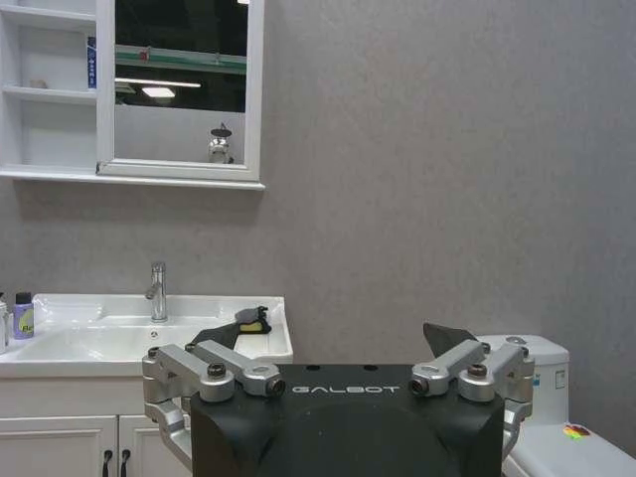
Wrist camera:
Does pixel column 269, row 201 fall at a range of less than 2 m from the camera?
Yes

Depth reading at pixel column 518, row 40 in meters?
1.37 m

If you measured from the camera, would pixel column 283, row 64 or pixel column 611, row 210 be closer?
Pixel column 283, row 64

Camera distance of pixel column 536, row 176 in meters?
1.43 m

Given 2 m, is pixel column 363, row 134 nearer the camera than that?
Yes

